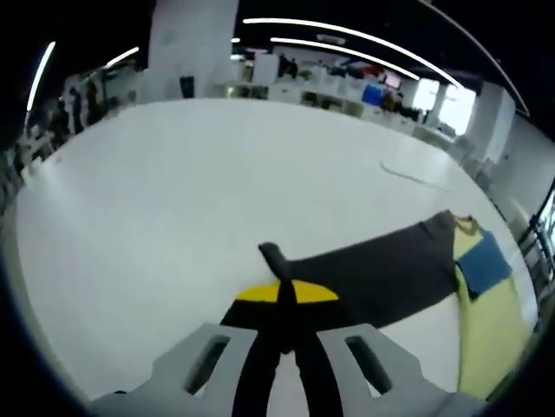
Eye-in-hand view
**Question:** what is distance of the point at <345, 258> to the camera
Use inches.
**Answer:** The depth is 7.9 in.

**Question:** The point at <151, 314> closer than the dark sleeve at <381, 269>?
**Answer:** yes

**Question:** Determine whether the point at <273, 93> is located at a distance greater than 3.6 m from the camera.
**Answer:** no

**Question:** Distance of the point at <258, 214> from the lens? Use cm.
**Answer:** Approximately 24.2 cm.

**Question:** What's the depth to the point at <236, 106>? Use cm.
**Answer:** 73.1 cm, roughly.

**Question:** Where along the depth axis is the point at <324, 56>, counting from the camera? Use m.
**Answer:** That's 4.610 m.

